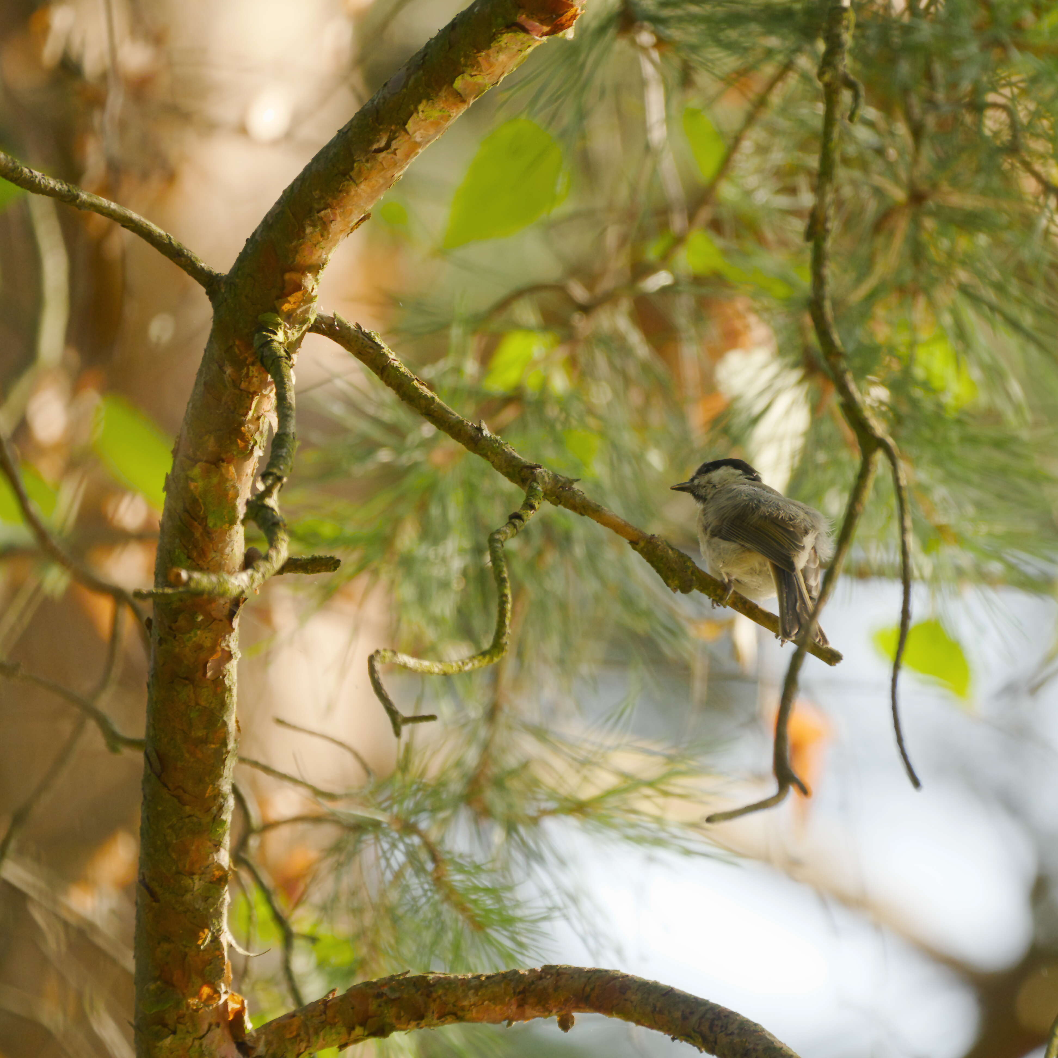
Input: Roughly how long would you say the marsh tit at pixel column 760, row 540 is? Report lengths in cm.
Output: 13
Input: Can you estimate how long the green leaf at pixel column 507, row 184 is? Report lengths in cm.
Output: 9
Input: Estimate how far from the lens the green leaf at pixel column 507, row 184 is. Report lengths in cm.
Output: 79
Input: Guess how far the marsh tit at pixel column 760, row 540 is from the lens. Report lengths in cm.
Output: 79
